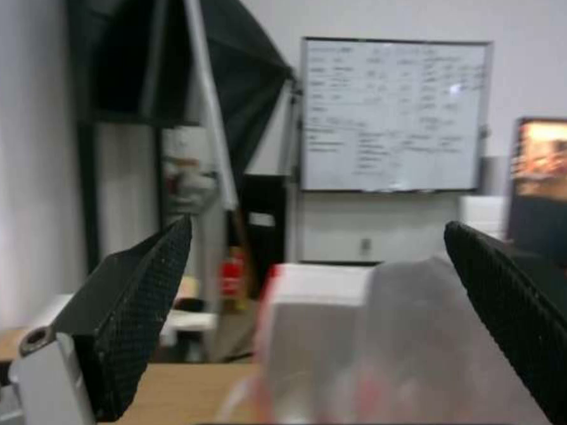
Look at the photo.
| the point at (251, 42) distance from viewpoint | 111.2cm |
| Distance (the point at (108, 410), the point at (320, 163)) | 232.9cm |
| larger camera distance the point at (370, 64) or the point at (408, 401) | The point at (370, 64) |
| the point at (343, 287) camera depth | 32.0cm |
| the point at (25, 87) vs the point at (108, 410) closest | The point at (108, 410) |
| direct distance the point at (25, 87)–the point at (343, 287) | 76.3cm |
| the point at (320, 163) camera depth | 236.0cm |
